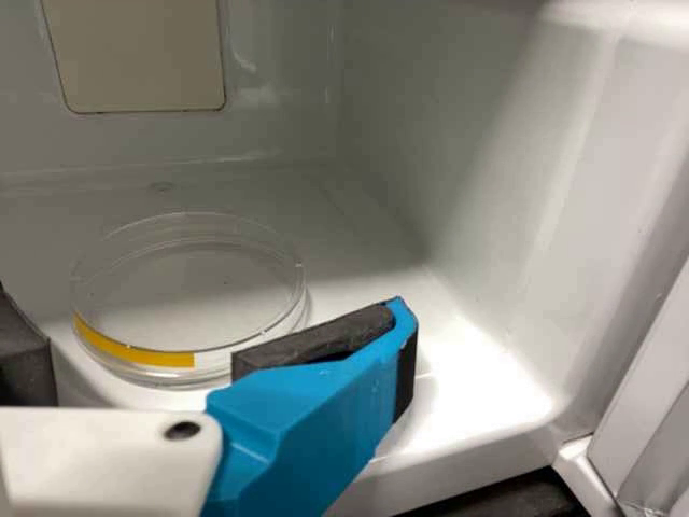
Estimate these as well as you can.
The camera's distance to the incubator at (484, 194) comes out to 20.0 centimetres.
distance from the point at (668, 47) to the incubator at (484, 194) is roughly 8.7 centimetres
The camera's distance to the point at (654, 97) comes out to 12.6 centimetres.
